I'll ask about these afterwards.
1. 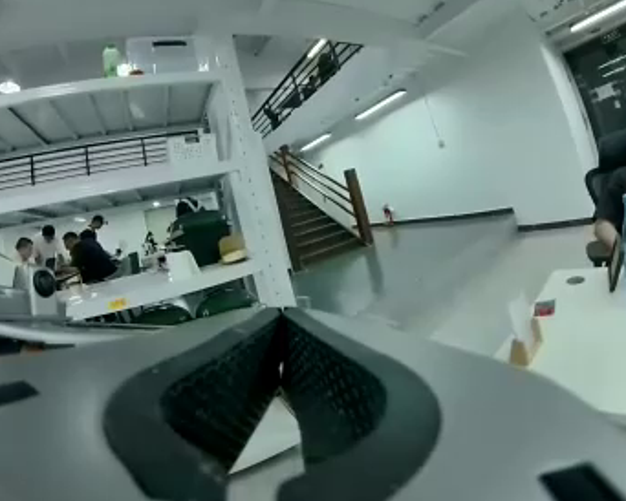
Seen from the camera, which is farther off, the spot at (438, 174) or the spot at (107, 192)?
the spot at (438, 174)
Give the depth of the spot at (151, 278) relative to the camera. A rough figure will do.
113 cm
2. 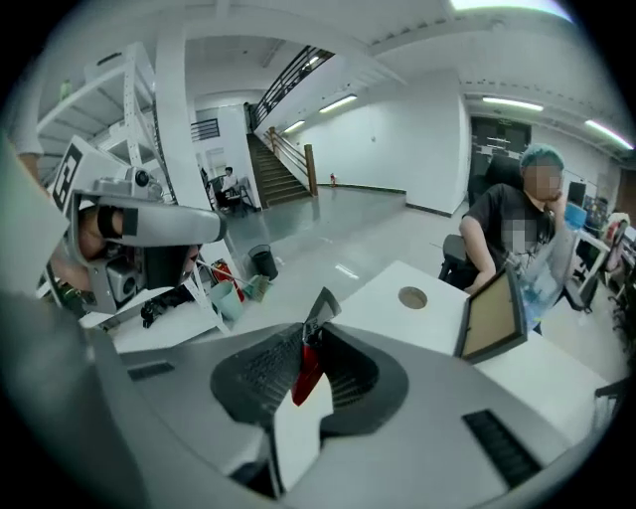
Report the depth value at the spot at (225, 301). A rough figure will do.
104 cm
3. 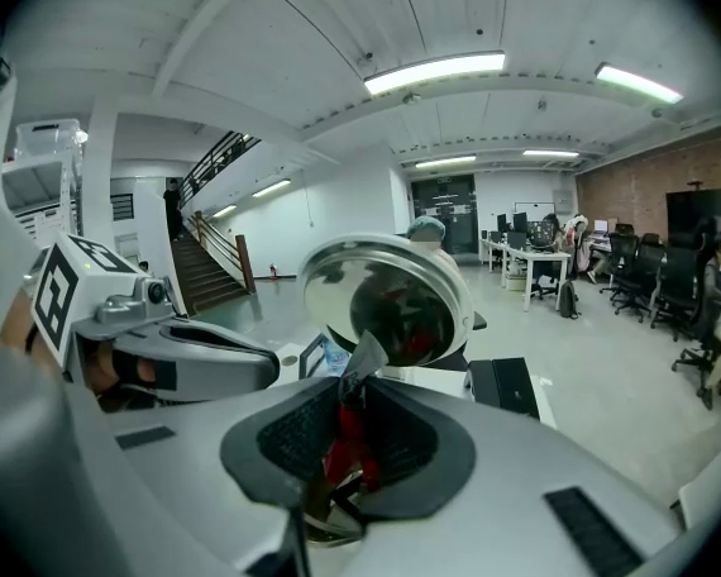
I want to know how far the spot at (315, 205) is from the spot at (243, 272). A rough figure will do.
219 cm
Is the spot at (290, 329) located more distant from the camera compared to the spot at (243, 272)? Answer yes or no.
no
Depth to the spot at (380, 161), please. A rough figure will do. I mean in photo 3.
326 cm
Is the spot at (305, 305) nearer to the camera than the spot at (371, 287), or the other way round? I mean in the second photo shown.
the spot at (371, 287)
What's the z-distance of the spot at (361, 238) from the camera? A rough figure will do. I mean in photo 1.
465 cm
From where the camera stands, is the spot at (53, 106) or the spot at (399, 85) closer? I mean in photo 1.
the spot at (53, 106)
